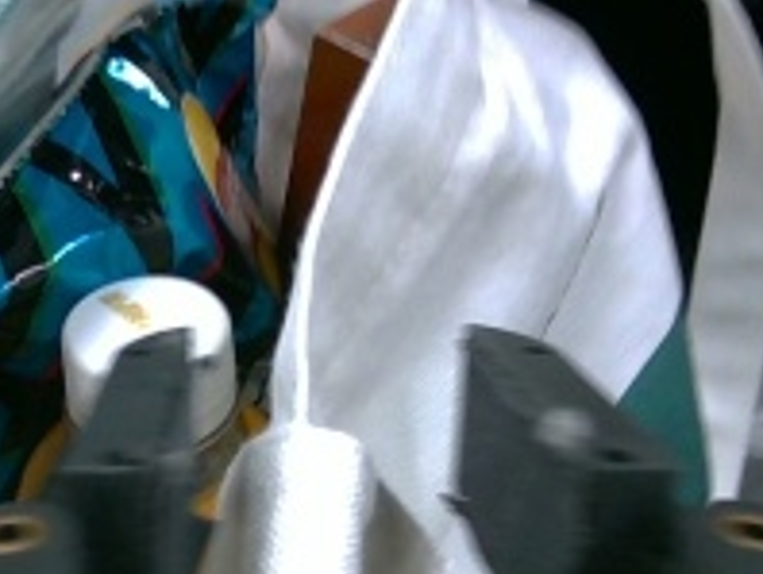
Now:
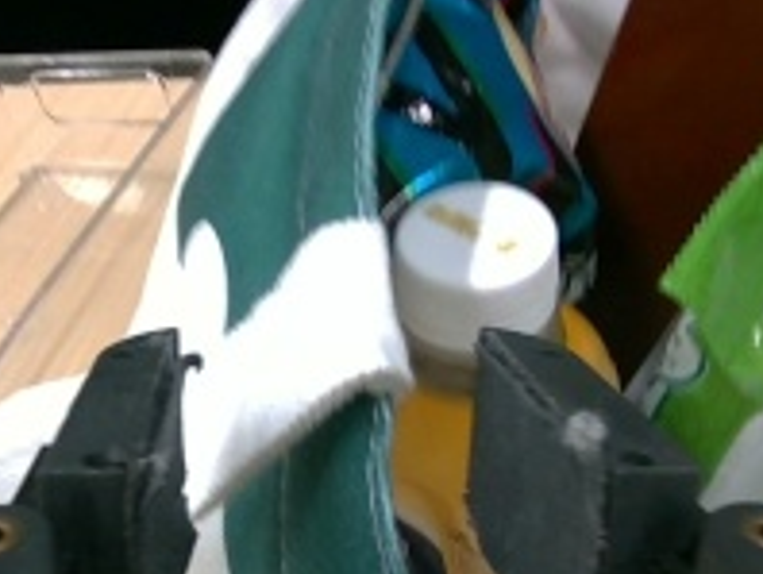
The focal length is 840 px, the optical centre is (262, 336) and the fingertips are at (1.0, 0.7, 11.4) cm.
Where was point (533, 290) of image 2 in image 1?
[204, 387]
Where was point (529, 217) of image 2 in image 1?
[195, 308]
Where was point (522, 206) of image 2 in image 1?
[190, 297]
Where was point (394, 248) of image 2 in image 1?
[62, 328]
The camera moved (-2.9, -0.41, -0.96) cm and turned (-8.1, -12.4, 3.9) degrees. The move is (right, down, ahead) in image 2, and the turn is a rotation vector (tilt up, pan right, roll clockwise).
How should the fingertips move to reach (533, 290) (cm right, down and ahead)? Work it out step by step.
In image 1: (204, 387)
Lens distortion: small
Corrected for the turn = (204, 387) rotated by (8.1, 12.4, -3.9) degrees = (387, 265)
Parallax in x = 387 - 533 = -146 px
Pixels from centre = 387 - 262 = 125 px
Depth = (focal length · move right - pixels from centre · move ahead) / parallax = (840 · (-2.9) - 125 · (-0.96)) / (-146) = (-2436 - (-120)) / (-146) = -2316 / (-146) = 15.9 cm
Right of the camera = (x - centre x) · depth / focal length = (533 - 262) · 15.9 / 840 = 5.1 cm
Down from the camera = (y - centre y) · depth / focal length = (290 - 336) · 15.9 / 840 = -0.9 cm
Offset = (right, down, depth) - fingertips = (5.1, -0.9, 15.9) - (1.0, 0.7, 11.4) = (4.1, -1.6, 4.5) cm
Between the fingers? no
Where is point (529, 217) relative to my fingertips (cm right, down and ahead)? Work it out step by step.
In image 1: (195, 308)
Lens distortion: small
Corrected for the turn = (195, 308) rotated by (8.1, 12.4, -3.9) degrees = (372, 185)
Parallax in x = 372 - 529 = -157 px
Pixels from centre = 372 - 262 = 110 px
Depth = (focal length · move right - pixels from centre · move ahead) / parallax = (840 · (-2.9) - 110 · (-0.96)) / (-157) = (-2436 - (-105.6)) / (-157) = -2330.4 / (-157) = 14.8 cm
Right of the camera = (x - centre x) · depth / focal length = (529 - 262) · 14.8 / 840 = 4.7 cm
Down from the camera = (y - centre y) · depth / focal length = (217 - 336) · 14.8 / 840 = -2.1 cm
Offset = (right, down, depth) - fingertips = (4.7, -2.1, 14.8) - (1.0, 0.7, 11.4) = (3.7, -2.8, 3.4) cm
Between the fingers? no
